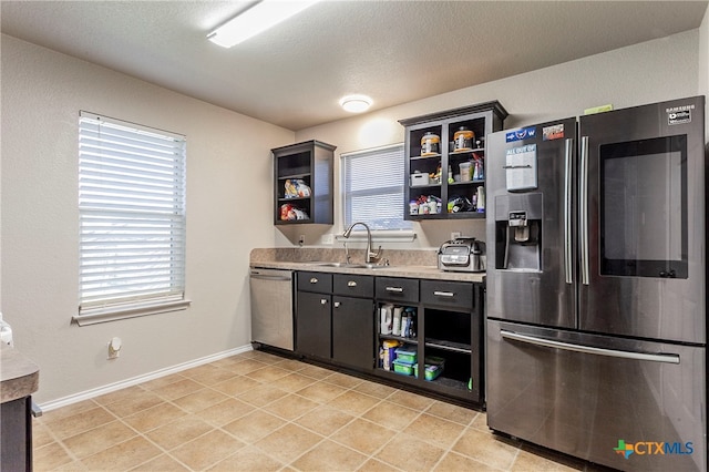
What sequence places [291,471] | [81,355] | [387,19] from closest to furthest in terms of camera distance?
[291,471], [387,19], [81,355]

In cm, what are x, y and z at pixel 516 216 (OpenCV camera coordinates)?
(96, -11, 217)

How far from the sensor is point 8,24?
2324 mm

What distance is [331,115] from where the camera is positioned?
13.1 feet

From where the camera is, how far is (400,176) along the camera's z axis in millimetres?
3717

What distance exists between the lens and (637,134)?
1.83 m

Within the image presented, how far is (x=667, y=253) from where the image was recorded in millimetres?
1780

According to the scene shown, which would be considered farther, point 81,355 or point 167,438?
point 81,355

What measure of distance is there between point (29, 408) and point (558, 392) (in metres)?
2.23

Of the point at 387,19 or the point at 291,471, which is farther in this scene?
the point at 387,19

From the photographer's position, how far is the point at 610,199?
6.29ft

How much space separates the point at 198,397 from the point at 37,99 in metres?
2.42

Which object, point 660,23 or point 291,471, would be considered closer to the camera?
point 291,471

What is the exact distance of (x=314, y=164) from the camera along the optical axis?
3.95 metres

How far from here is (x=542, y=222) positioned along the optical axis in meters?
2.09

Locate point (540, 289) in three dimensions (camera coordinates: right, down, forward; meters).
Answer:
(1.04, 0.30, 2.08)

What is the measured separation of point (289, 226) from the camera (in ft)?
14.7

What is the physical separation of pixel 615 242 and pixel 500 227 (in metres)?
0.59

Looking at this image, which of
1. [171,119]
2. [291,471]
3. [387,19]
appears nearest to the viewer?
[291,471]

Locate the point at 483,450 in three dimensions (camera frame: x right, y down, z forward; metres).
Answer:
(0.73, 1.22, 2.10)

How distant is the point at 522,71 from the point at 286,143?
2.69 m

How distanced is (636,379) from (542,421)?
529 mm

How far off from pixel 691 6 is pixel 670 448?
238cm
